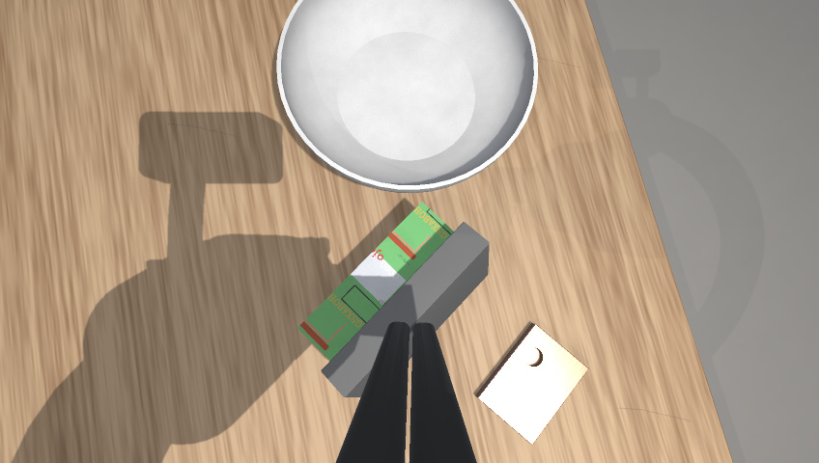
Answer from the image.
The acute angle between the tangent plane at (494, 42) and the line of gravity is 42 deg.
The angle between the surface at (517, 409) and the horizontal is 0 deg.
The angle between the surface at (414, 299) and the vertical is 75 deg.
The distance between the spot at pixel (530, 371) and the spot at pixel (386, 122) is 20.9 cm.
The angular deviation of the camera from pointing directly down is 10 deg.
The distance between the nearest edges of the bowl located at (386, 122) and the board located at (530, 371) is 11.4 cm.
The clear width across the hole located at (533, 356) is 1.4 cm.
